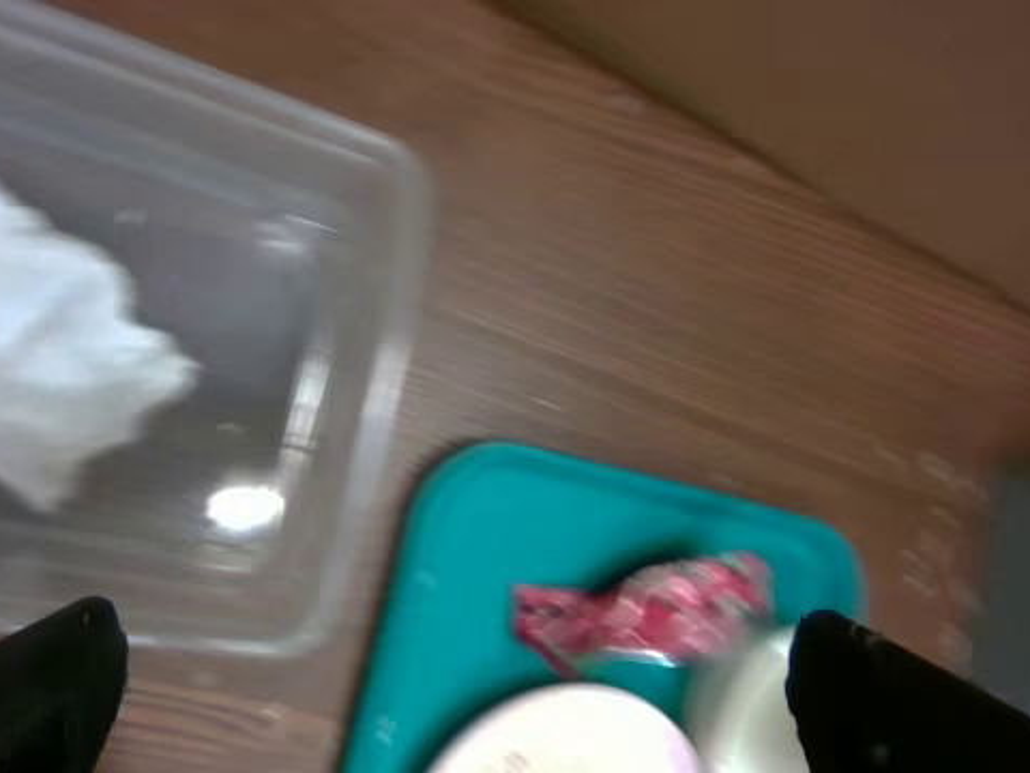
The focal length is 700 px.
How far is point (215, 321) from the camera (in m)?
0.321
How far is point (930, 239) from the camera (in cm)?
46.3
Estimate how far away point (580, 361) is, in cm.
39.2
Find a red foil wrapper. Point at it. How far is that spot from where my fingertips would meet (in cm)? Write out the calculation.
Where the fingertips would meet: pixel (452, 634), depth: about 9.5 cm
Red foil wrapper: pixel (679, 613), depth: about 37.3 cm
Forward = object depth - fingertip depth = 37.3 - 9.5 = 27.8 cm
Right of the fingertips: about 11.9 cm
Down from the fingertips: about 8.7 cm
Total distance = sqrt(forward^2 + right^2 + down^2) = sqrt(27.8^2 + 11.9^2 + 8.7^2) = 31.5 cm
